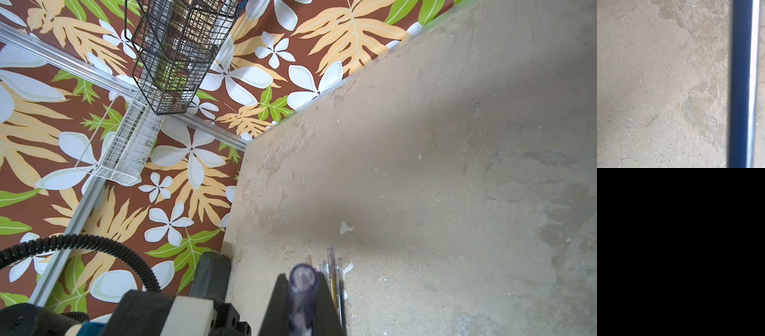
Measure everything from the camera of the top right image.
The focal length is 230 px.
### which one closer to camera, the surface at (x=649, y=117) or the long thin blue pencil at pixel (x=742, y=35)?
long thin blue pencil at pixel (x=742, y=35)

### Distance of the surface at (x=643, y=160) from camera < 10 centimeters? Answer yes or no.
No.

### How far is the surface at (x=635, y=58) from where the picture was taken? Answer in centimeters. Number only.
27.5

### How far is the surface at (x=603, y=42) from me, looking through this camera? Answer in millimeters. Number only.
279

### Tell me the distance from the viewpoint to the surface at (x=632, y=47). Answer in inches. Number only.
11.0

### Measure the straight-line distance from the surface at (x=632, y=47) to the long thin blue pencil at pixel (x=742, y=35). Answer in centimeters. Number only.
23.8

